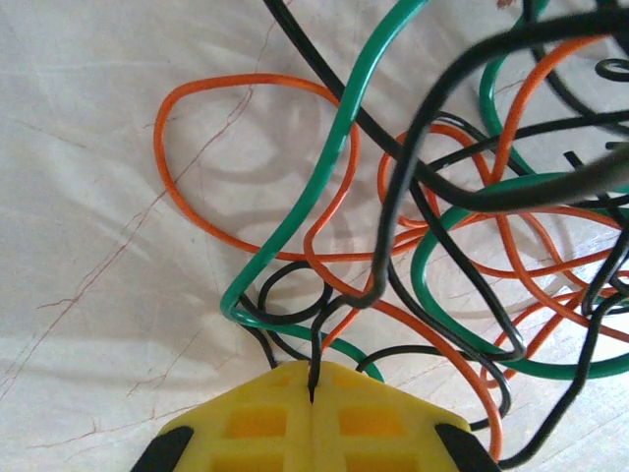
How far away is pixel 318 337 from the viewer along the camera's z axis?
0.088m

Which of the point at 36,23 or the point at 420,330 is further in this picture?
the point at 420,330

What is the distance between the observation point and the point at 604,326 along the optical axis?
12.2 cm

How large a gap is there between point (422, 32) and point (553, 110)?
40 millimetres

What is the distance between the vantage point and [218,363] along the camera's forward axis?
0.326 feet

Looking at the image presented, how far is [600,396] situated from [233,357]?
136 mm

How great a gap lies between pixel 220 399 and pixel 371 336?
4.9 cm

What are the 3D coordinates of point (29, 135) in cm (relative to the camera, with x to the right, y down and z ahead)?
(-5.2, -1.9, 7.1)

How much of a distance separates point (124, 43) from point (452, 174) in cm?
7.4

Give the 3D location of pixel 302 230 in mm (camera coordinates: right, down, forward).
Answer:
(-2, -2, 90)

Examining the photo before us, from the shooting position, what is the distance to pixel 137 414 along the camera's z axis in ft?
0.329

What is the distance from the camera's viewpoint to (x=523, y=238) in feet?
0.343

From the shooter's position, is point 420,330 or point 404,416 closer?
point 404,416

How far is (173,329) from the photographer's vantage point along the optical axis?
93 millimetres

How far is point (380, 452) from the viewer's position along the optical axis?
0.057 metres

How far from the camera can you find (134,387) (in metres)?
0.097
